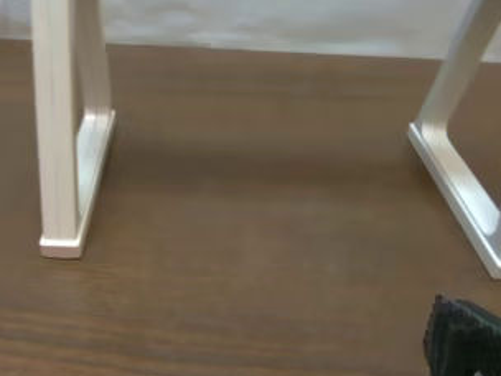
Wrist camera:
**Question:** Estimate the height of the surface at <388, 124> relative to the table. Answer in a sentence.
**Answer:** It's 0.00 m up.

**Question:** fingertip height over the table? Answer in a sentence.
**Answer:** The tips are 0.17 m up.

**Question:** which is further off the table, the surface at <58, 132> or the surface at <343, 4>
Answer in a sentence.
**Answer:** It's the surface at <58, 132>.

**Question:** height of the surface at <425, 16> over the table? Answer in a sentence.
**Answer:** It's 0.05 m up.

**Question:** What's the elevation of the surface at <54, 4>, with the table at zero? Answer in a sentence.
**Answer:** Its height is 0.15 m.

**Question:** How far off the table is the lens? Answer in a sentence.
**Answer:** It's 0.25 m up.

